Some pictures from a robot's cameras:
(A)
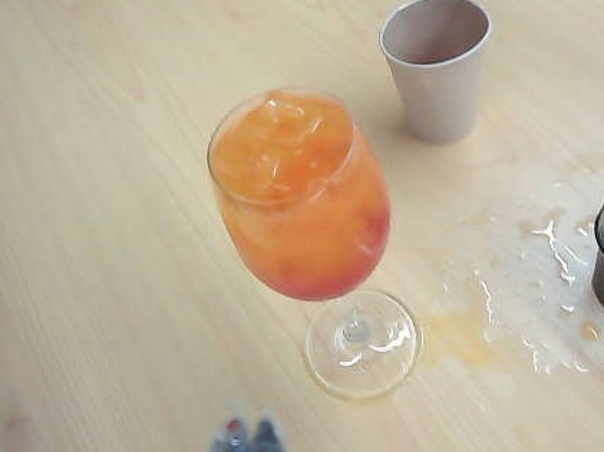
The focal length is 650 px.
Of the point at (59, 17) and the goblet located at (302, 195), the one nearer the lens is the goblet located at (302, 195).
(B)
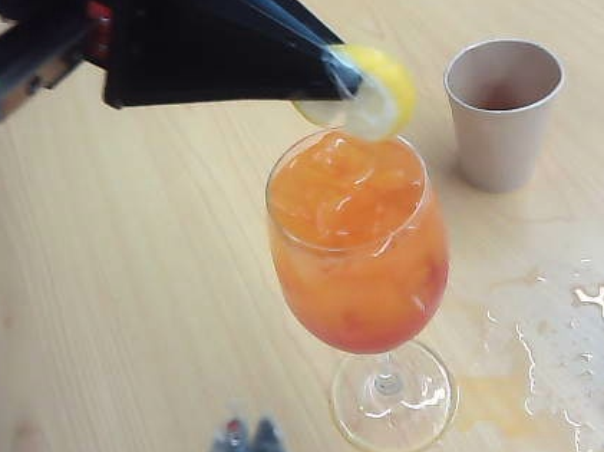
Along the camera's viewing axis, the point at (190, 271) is 49.8 centimetres out.
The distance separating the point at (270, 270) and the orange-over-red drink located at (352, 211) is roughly 24.0 centimetres.
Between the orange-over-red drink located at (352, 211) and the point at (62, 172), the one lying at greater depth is the point at (62, 172).
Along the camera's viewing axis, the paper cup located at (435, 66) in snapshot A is 42.3 centimetres out.
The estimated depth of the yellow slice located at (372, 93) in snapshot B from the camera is 22.5 centimetres.
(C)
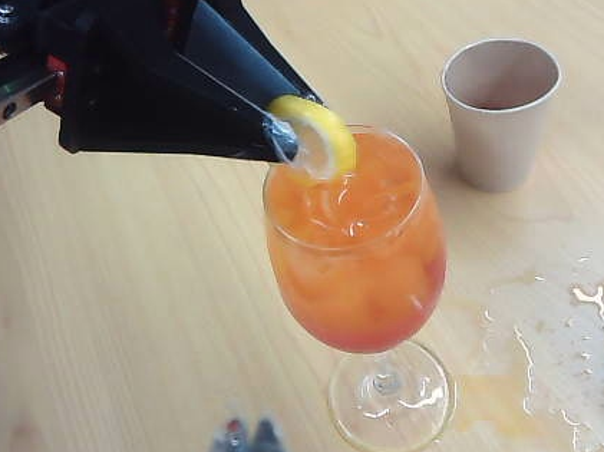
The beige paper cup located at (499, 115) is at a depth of 41.0 centimetres.
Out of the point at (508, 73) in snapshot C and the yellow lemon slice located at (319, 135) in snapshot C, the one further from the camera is the point at (508, 73) in snapshot C.
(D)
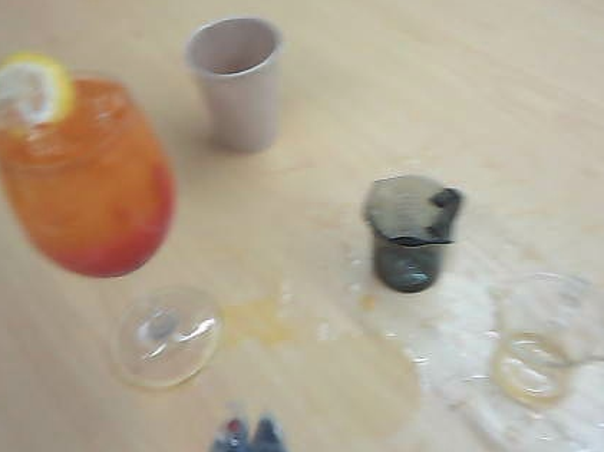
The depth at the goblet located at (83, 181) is 28.5 centimetres.
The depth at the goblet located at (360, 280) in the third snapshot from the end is 24.6 centimetres.
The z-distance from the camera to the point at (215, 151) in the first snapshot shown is 27.7 centimetres.
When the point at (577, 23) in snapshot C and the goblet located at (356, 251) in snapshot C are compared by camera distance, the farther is the point at (577, 23) in snapshot C.
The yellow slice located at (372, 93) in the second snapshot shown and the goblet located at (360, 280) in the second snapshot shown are 7.0 centimetres apart.
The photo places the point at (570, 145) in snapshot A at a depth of 47.8 centimetres.
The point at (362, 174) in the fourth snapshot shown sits 52.6 centimetres from the camera.
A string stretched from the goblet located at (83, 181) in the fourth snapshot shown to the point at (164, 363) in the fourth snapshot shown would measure 18.9 centimetres.
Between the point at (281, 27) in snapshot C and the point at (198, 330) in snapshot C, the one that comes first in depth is the point at (198, 330) in snapshot C.
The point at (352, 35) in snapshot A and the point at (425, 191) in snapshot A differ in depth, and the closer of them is the point at (425, 191) in snapshot A.
